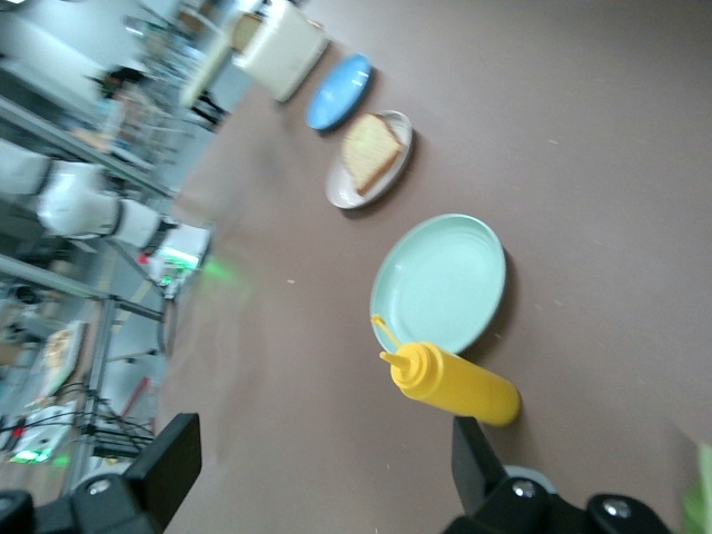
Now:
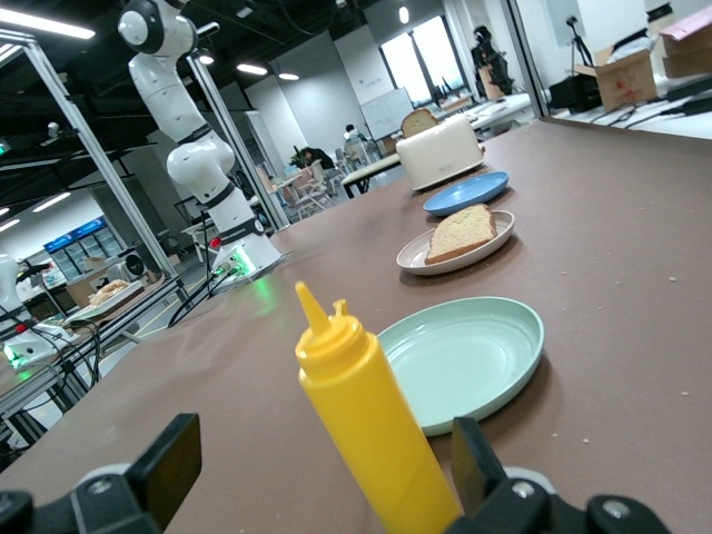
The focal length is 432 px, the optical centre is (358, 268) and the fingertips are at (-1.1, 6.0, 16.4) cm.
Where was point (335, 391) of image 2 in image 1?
[436, 393]
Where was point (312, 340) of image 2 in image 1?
[405, 376]
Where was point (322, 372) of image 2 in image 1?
[426, 389]
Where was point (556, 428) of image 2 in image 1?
[538, 302]
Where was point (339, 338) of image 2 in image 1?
[422, 367]
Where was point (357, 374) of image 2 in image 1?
[443, 377]
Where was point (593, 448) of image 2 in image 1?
[565, 306]
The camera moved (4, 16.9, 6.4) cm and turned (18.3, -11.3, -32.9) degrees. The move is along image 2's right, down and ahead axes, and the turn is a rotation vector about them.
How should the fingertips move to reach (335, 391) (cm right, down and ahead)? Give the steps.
Same point in image 1: (436, 393)
Lens distortion: small
Without the rotation = (436, 393) rotated by (-18.3, 11.3, 32.9) degrees = (401, 623)
Shift in y = 623 − 391 = 232 px
Pixels from centre = 623 − 268 = 355 px
Depth = (focal length × move down − pixels from centre × move ahead) / shift = (432 × 16.9 − 355 × 6.4) / 232 = (7300.8 − 2272) / 232 = 5028.8 / 232 = 21.7 cm
Right of the camera = (x − centre x) × depth / focal length = (335 − 358) × 21.7 / 432 = -1.2 cm
Down from the camera = (y − centre y) × depth / focal length = (391 − 268) × 21.7 / 432 = 6.2 cm
Offset = (right, down, depth) − fingertips = (-1.2, 6.2, 21.7) − (-1.1, 6.0, 16.4) = (-0.1, 0.2, 5.3) cm
Between the fingers? no
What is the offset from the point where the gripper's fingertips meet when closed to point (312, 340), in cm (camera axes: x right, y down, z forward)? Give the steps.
Same point in image 1: (405, 376)
Lens distortion: small
Without the rotation = (405, 376) rotated by (-18.3, 11.3, 32.9) degrees = (380, 577)
Shift in y = 577 − 340 = 237 px
Pixels from centre = 577 − 268 = 309 px
Depth = (focal length × move down − pixels from centre × move ahead) / shift = (432 × 16.9 − 309 × 6.4) / 237 = (7300.8 − 1977.6) / 237 = 5323.2 / 237 = 22.5 cm
Right of the camera = (x − centre x) × depth / focal length = (312 − 358) × 22.5 / 432 = -2.4 cm
Down from the camera = (y − centre y) × depth / focal length = (340 − 268) × 22.5 / 432 = 3.8 cm
Offset = (right, down, depth) − fingertips = (-2.4, 3.8, 22.5) − (-1.1, 6.0, 16.4) = (-1.3, -2.2, 6.1) cm
Between the fingers? no
